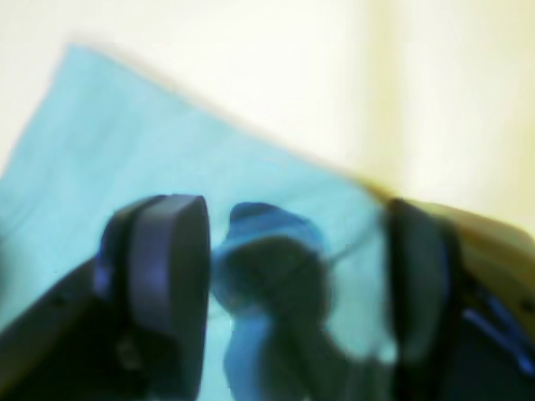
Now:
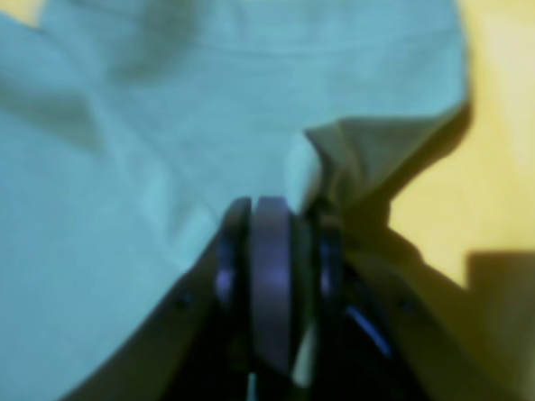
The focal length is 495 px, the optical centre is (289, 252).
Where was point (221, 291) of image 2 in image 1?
on the gripper
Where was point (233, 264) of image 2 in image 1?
on the gripper
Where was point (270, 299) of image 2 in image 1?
moved
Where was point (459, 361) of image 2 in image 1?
on the gripper
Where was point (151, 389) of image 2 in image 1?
on the gripper
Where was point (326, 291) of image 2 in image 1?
on the gripper
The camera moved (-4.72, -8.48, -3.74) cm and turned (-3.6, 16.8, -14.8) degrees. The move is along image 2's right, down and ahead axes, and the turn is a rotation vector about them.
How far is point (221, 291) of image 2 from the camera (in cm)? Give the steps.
In image 1: it moves with the camera, so can't triangulate
Depth ≈ 8.8 cm
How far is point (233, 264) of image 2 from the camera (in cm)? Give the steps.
In image 1: it moves with the camera, so can't triangulate
Depth ≈ 9.1 cm
